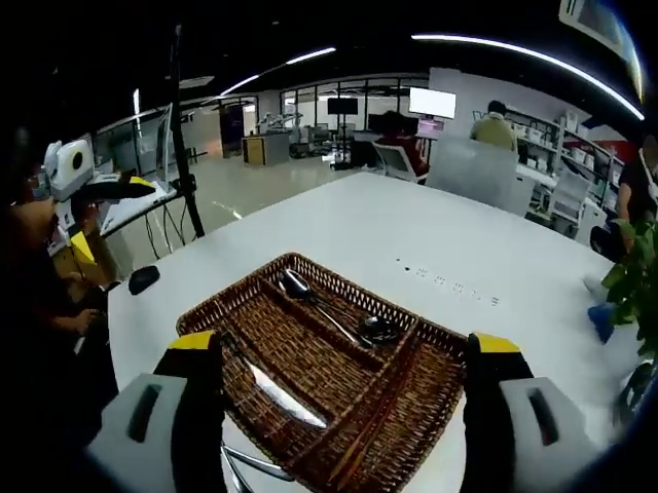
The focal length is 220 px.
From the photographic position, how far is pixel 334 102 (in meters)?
3.84

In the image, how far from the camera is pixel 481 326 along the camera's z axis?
0.974 feet

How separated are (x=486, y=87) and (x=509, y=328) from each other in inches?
224.72

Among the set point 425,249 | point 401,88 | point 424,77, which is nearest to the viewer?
point 425,249

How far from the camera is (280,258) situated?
0.39 meters

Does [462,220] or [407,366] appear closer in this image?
[407,366]

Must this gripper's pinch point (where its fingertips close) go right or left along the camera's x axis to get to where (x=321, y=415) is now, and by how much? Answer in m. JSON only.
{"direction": "left", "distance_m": 0.035}

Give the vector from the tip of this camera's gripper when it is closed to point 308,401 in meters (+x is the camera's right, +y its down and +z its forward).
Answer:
(-0.050, 0.136, 0.075)

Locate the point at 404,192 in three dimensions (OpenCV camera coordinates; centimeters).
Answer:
(25.6, -19.2, 84.5)

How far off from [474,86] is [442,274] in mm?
5666

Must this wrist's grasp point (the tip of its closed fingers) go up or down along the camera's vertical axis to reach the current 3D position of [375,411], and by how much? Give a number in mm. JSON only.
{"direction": "down", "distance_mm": 147}

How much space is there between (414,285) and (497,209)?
661 millimetres

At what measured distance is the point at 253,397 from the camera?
0.669ft

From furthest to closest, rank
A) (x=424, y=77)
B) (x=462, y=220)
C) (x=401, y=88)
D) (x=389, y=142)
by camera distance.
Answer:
(x=401, y=88) > (x=424, y=77) > (x=389, y=142) > (x=462, y=220)

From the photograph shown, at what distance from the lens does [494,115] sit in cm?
147.4

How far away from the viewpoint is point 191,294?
358 mm

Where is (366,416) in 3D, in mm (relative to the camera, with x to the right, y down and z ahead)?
(29, 205, 189)

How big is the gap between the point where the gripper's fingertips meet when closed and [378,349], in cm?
17.7

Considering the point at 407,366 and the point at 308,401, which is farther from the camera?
the point at 407,366

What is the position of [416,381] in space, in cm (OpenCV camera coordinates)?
(9.8, 18.5, 22.6)

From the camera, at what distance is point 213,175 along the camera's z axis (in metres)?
4.70

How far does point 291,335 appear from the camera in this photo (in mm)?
294

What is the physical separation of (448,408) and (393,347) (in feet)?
0.40

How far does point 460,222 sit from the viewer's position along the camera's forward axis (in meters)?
0.62

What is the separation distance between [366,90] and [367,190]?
5896 mm

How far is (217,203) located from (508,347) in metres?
3.72

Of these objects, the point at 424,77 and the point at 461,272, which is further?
the point at 424,77
